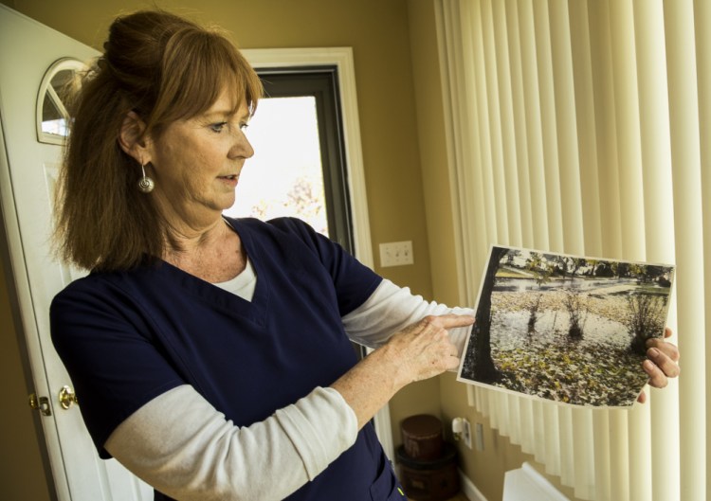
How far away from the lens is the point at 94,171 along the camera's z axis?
0.83 m

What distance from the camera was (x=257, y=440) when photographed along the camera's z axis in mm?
663

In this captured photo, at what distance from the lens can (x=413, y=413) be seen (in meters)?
2.68

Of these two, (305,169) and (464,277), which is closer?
(464,277)

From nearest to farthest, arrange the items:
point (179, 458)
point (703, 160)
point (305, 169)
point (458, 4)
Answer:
point (179, 458), point (703, 160), point (458, 4), point (305, 169)

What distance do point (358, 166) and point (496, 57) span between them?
3.11ft

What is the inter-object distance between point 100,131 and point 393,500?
844 millimetres

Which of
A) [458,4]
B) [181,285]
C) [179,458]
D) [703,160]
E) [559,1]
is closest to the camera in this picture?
[179,458]

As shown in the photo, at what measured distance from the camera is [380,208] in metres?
2.55

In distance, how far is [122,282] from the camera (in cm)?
78

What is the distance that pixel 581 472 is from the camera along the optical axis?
4.78 ft

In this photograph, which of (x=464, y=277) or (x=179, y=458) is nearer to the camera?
(x=179, y=458)

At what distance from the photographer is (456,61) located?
6.36 ft

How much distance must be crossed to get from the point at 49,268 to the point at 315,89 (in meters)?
1.50

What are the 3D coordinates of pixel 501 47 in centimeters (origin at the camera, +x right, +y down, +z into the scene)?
(48, -67, 165)

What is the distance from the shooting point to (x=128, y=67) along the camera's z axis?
797 millimetres

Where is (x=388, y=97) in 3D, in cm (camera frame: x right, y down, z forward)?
(16, -77, 251)

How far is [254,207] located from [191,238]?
1.68 meters

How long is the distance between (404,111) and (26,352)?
1901 millimetres

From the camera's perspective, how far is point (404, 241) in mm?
2578

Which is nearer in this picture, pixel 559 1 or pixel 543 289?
pixel 543 289

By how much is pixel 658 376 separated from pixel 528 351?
22 cm

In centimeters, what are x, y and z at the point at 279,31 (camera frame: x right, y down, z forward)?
(-36, -104, 237)
